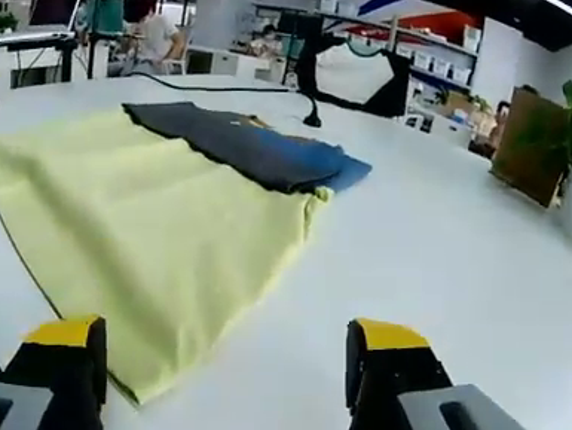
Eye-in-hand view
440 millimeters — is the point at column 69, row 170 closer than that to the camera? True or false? true
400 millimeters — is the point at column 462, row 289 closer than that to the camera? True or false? true
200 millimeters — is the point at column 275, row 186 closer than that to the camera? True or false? false
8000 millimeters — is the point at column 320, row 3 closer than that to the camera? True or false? true
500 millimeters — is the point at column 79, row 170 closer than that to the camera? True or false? true
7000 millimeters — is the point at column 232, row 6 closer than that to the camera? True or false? true
